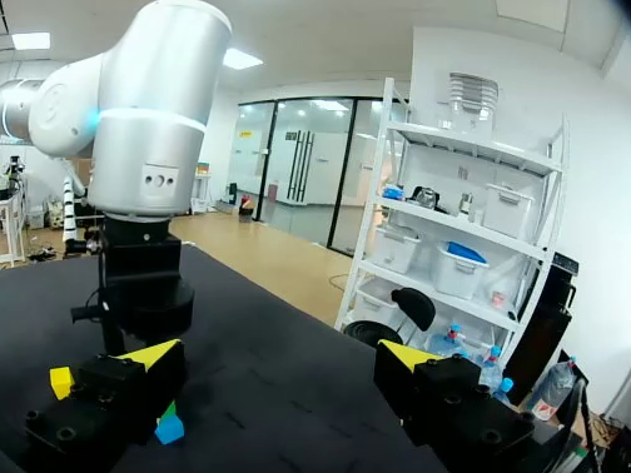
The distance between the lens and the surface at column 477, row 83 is 1.15m.
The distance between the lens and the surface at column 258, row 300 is 0.56m.
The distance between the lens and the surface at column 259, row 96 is 4.30m.
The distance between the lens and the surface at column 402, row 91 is 2.84m.
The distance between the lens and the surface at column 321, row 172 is 3.82m.
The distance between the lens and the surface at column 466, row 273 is 1.25m.
